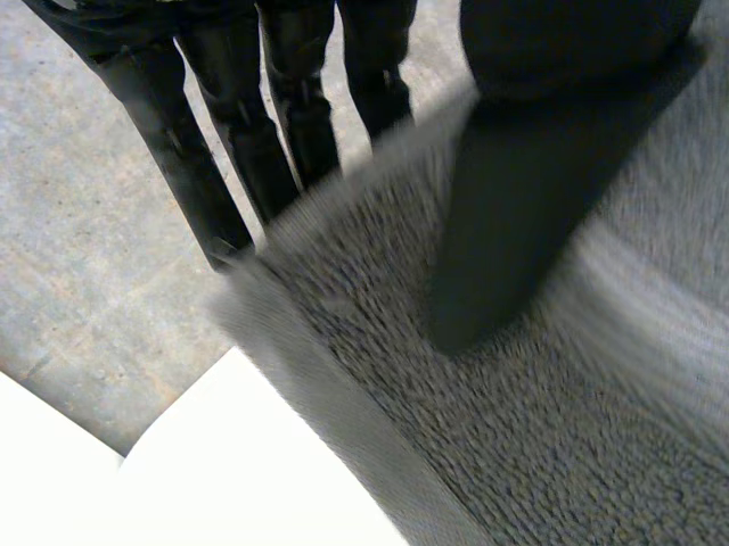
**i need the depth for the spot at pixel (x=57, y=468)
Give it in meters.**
0.43

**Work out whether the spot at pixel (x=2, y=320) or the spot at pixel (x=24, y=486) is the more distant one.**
spot at pixel (x=2, y=320)

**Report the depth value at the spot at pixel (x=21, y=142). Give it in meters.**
0.45

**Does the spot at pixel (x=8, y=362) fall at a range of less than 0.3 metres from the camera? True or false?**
false

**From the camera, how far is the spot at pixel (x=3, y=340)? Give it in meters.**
0.48

